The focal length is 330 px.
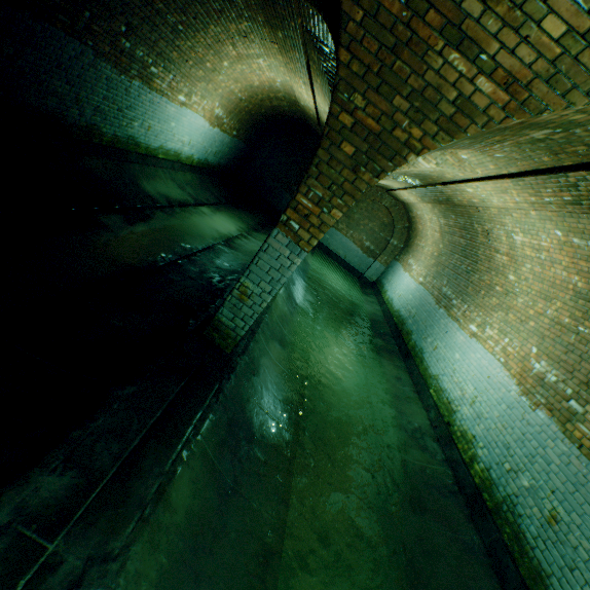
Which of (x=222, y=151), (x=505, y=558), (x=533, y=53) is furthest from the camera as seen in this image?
(x=222, y=151)

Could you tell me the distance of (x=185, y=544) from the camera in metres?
2.50

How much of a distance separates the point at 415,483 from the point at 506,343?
3449 millimetres

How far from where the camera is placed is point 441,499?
523cm

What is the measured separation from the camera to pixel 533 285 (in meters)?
6.47

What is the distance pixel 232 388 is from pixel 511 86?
3.89 meters

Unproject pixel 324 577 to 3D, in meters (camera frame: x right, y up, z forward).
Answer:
(0.29, -2.79, 3.31)

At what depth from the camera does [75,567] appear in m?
1.89

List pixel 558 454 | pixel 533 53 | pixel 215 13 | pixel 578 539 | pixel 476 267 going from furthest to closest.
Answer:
pixel 476 267
pixel 215 13
pixel 558 454
pixel 578 539
pixel 533 53

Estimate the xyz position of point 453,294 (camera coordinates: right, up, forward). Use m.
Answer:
(4.78, 0.02, 9.81)

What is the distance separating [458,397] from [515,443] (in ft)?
5.79

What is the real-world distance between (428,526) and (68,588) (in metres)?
4.53

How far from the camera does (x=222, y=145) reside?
43.9ft

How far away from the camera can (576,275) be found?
17.4ft

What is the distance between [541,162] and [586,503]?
4.26 metres

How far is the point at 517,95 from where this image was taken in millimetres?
2332

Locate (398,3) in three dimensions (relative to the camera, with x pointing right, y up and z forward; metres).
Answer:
(0.74, 2.08, 2.29)

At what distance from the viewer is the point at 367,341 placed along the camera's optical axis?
10211 mm

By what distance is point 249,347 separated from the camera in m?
4.91

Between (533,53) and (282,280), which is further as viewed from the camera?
(282,280)

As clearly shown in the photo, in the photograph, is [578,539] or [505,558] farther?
[505,558]

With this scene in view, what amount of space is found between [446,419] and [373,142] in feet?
20.3
